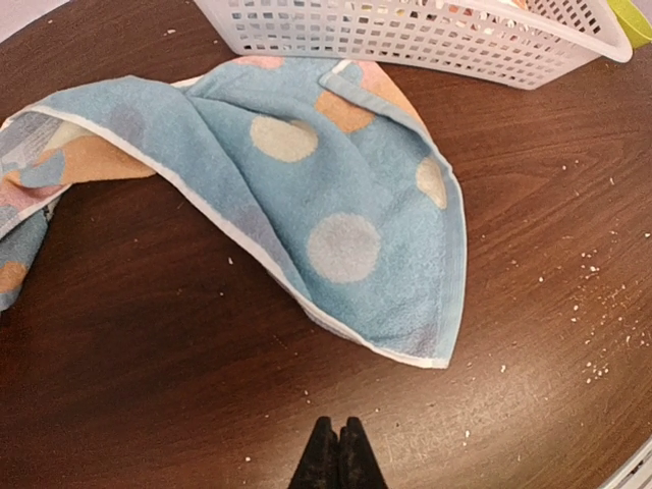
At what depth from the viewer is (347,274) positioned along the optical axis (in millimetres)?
206

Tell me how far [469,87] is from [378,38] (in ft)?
0.31

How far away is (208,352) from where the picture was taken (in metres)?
0.20

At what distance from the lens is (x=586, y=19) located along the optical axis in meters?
0.20

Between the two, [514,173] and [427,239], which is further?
[514,173]

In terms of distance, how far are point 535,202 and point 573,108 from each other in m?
0.14

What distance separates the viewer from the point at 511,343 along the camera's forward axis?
8.34 inches

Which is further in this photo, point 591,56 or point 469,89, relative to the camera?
point 469,89

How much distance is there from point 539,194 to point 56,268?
0.38m

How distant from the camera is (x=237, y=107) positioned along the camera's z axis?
0.22 m

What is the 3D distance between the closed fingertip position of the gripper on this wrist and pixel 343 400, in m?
0.11

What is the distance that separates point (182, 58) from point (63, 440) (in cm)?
32.2

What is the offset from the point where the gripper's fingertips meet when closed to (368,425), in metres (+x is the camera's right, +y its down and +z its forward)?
(0.020, 0.053, 0.101)

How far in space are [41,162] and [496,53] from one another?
36.3cm

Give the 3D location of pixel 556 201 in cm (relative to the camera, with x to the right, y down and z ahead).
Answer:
(18.4, -4.4, 24.1)

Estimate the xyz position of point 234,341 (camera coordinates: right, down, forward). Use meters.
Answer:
(-0.061, 0.054, 0.200)

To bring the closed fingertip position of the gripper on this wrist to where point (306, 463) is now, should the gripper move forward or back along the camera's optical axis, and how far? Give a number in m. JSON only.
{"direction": "back", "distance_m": 0.025}

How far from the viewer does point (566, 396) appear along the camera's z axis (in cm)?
20.5

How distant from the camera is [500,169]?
0.24 meters

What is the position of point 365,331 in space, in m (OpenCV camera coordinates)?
(0.019, 0.047, 0.204)

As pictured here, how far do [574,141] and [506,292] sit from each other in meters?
0.17

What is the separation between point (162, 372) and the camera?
19.1cm

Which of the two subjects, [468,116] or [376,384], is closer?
[376,384]

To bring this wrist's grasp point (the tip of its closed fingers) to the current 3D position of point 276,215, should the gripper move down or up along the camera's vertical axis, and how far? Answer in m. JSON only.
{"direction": "up", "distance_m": 0.076}

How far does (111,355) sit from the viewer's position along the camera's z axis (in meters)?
0.19
